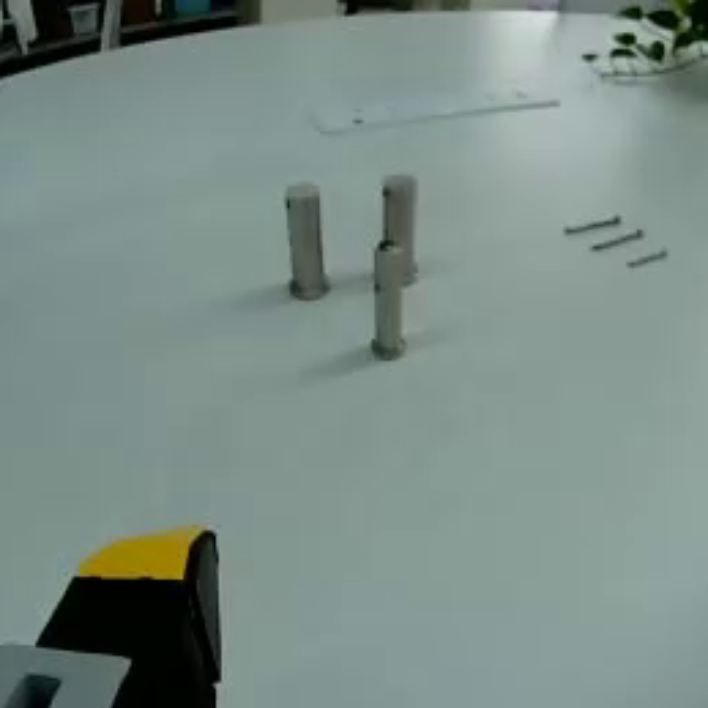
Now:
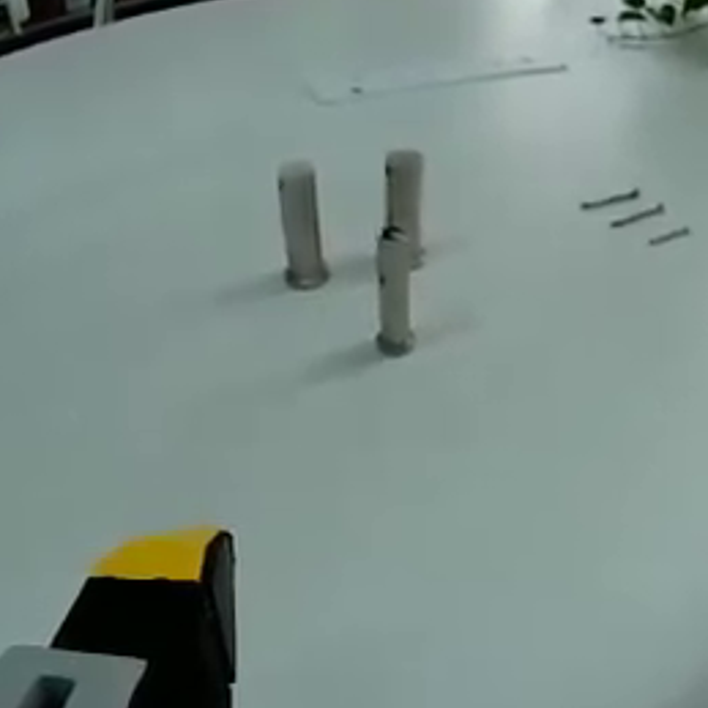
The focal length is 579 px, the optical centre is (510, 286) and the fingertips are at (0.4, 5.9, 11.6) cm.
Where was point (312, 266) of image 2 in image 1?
[315, 279]
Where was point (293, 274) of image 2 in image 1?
[297, 286]
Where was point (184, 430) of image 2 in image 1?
[187, 427]
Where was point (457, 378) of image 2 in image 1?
[449, 388]
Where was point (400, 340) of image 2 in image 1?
[392, 345]
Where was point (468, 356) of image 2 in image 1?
[461, 367]
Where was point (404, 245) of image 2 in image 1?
[398, 257]
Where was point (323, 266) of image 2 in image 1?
[325, 279]
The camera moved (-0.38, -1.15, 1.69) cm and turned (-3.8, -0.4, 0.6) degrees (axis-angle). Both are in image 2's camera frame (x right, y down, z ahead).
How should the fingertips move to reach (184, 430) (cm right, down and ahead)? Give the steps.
Same point in image 1: (187, 427)
Lens distortion: noticeable, but triangulation still works here
Without the rotation = (187, 427) rotated by (3.8, 0.4, -0.6) degrees = (198, 390)
Parallax in y = 390 − 430 = -40 px
Pixels from centre = 390 − 286 = 104 px
Depth = (focal length × move down − pixels from centre × move ahead) ÷ parallax = (579 × (-1.15) − 104 × 1.69) ÷ (-40) = (-665.85 − 175.76) ÷ (-40) = -841.61 ÷ (-40) = 21.0 cm
Right of the camera ≈ -13.7 cm
Down from the camera ≈ 6.1 cm
Offset = (right, down, depth) − fingertips = (-13.7, 6.1, 21.0) − (0.4, 5.9, 11.6) = (-14.1, 0.2, 9.4) cm
Between the fingers? no
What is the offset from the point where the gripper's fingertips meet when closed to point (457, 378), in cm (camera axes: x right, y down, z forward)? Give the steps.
Same point in image 1: (449, 388)
Lens distortion: small
Without the rotation = (449, 388) rotated by (3.8, 0.4, -0.6) degrees = (455, 349)
Parallax in y = 349 − 378 = -29 px
Pixels from centre = 349 − 286 = 63 px
Depth = (focal length × move down − pixels from centre × move ahead) ÷ parallax = (579 × (-1.15) − 63 × 1.69) ÷ (-29) = (-665.85 − 106.47) ÷ (-29) = -772.32 ÷ (-29) = 26.6 cm
Right of the camera = (x − centre x) × depth ÷ focal length = (457 − 510) × 26.6 ÷ 579 = -2.4 cm
Down from the camera = (y − centre y) × depth ÷ focal length = (378 − 286) × 26.6 ÷ 579 = 4.2 cm
Offset = (right, down, depth) − fingertips = (-2.4, 4.2, 26.6) − (0.4, 5.9, 11.6) = (-2.8, -1.7, 15.0) cm
Between the fingers? no
